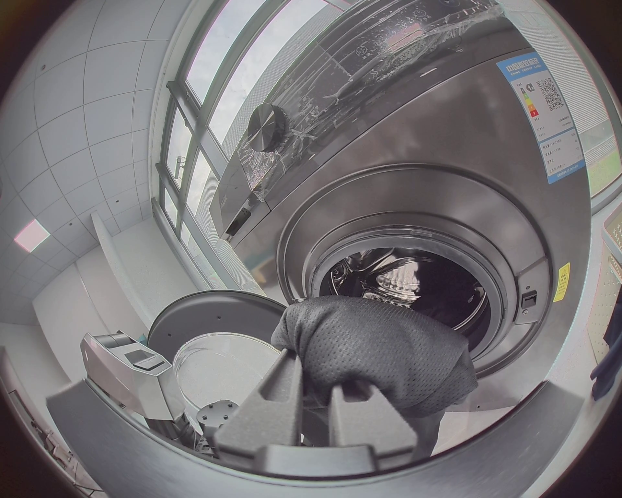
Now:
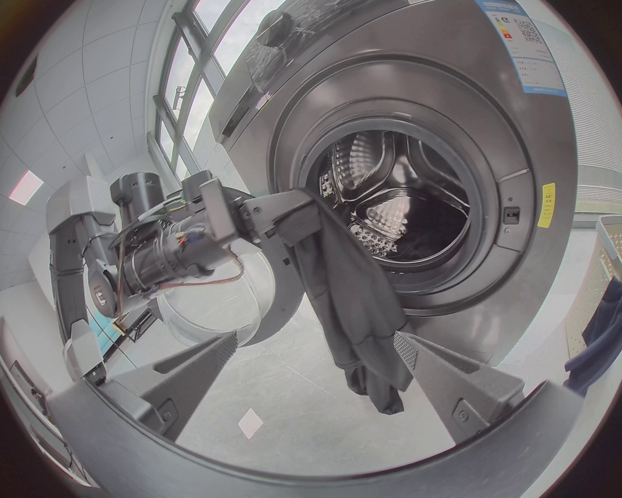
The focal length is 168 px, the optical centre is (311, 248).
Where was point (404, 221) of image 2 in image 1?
[416, 282]
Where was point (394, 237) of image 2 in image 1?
[409, 298]
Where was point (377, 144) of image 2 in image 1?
hidden
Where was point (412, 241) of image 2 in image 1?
[430, 308]
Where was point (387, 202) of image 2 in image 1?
[397, 269]
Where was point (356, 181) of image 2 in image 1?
[363, 254]
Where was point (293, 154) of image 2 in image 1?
[303, 261]
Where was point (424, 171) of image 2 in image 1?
hidden
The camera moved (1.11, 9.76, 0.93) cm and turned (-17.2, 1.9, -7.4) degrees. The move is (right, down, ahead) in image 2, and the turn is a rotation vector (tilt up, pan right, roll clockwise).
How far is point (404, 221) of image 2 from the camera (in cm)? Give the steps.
Match in image 1: (416, 282)
Lens distortion: too large to triangulate
Depth by eye: about 51.5 cm
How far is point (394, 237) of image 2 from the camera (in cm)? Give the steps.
Match in image 1: (409, 298)
Lens distortion: too large to triangulate
Depth by eye: about 55.2 cm
